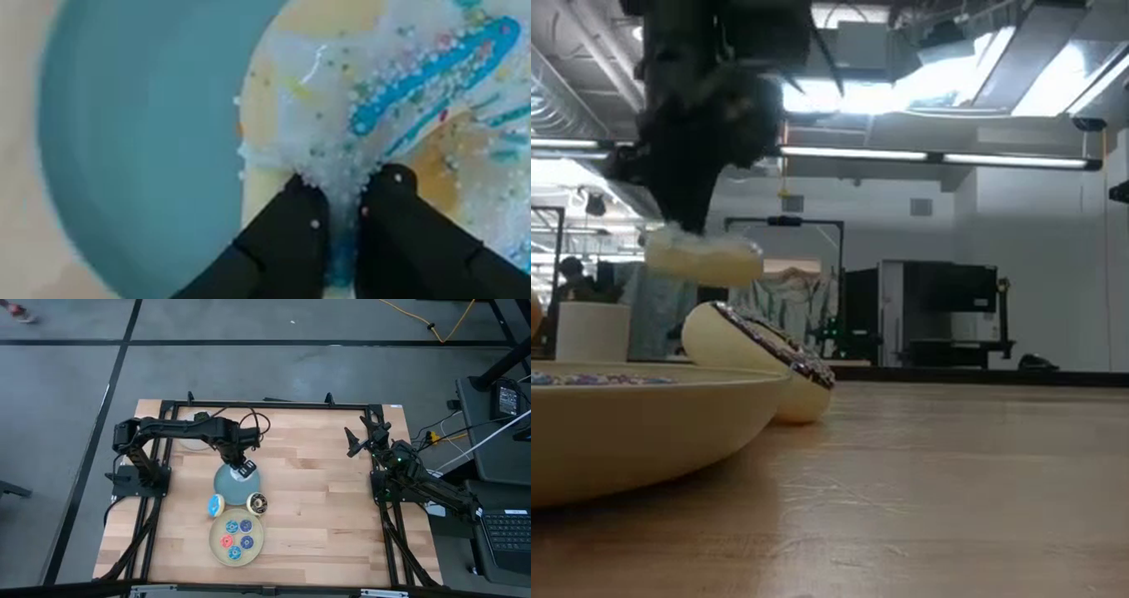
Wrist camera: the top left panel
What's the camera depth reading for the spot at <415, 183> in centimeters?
The spot at <415, 183> appears at a camera distance of 10.6 cm.

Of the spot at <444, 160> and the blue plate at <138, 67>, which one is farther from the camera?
Of the blue plate at <138, 67> and the spot at <444, 160>, the more distant from the viewpoint is the blue plate at <138, 67>.

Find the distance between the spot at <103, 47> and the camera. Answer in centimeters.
From where the picture was taken, the spot at <103, 47> is about 20.4 cm away.

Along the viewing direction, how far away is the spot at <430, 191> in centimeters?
The z-distance from the camera to the spot at <430, 191> is 11.2 cm.

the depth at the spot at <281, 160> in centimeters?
The range from the camera to the spot at <281, 160> is 10.0 cm.

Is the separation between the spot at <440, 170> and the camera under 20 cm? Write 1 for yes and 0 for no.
1

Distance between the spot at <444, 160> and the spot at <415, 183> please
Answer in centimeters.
Straight-line distance, the spot at <444, 160> to the spot at <415, 183>: 0.8 cm.

